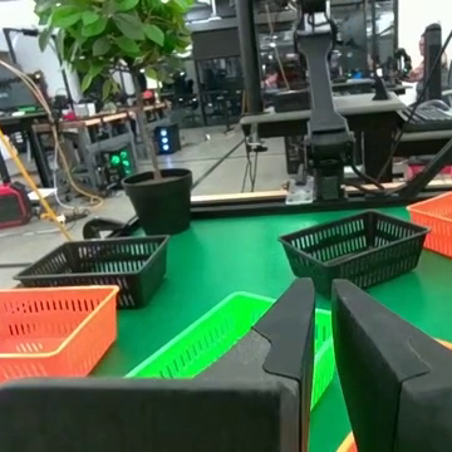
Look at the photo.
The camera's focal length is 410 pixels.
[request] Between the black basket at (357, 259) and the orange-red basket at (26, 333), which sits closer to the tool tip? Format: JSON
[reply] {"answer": "black basket"}
